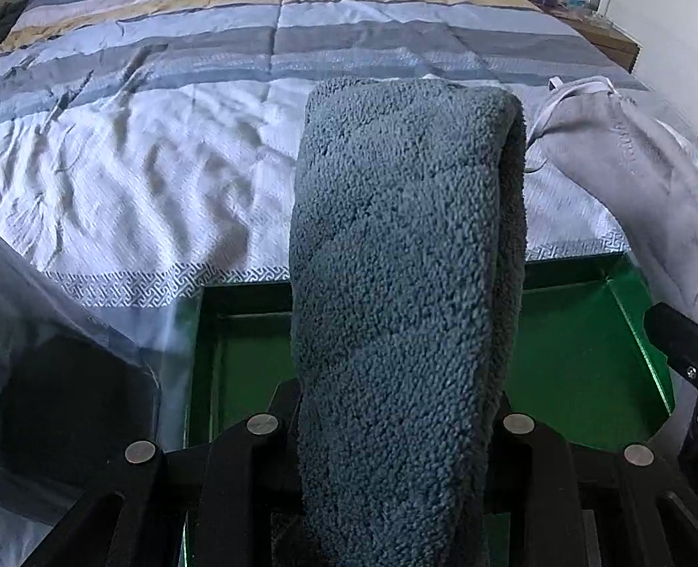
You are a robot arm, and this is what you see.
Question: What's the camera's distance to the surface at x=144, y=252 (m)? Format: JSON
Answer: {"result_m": 0.284}

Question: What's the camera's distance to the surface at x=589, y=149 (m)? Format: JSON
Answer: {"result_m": 0.144}

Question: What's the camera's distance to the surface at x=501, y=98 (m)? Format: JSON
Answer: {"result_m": 0.082}

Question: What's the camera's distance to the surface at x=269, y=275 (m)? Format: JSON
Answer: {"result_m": 0.280}

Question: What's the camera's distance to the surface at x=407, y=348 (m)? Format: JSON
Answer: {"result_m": 0.071}

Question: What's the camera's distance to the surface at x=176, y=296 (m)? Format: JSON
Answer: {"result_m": 0.260}

